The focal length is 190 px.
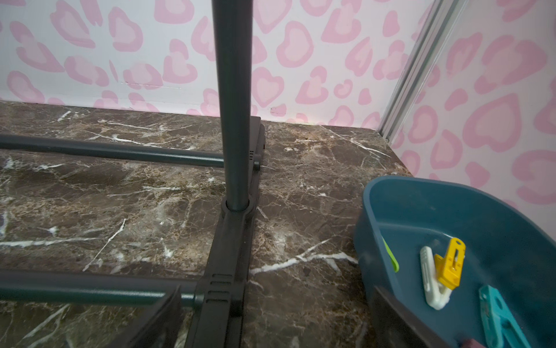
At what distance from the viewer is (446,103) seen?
34.7 cm

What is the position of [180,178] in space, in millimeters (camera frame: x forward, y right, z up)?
(272, -134, -4)

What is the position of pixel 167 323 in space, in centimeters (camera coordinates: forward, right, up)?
(6.7, -3.8, -4.8)

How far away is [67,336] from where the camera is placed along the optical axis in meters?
0.143

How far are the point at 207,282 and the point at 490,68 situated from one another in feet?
1.473

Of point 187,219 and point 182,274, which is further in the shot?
point 187,219

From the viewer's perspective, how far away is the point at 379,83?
0.422 m

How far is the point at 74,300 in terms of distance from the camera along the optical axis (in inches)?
5.46

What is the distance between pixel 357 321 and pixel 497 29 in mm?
412

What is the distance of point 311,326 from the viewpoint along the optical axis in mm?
162

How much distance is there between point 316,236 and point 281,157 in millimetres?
146

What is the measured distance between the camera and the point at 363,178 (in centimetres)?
31.7

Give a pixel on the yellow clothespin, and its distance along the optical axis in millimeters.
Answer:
[449,264], 183 millimeters

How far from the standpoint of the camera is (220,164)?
26.2 centimetres

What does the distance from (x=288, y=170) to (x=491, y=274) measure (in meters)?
0.254

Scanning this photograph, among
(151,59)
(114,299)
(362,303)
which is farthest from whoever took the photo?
(151,59)

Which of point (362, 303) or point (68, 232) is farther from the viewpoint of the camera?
point (68, 232)

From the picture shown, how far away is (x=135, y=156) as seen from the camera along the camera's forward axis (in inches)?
10.04

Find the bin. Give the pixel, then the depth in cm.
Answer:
(421, 196), 22.2 cm
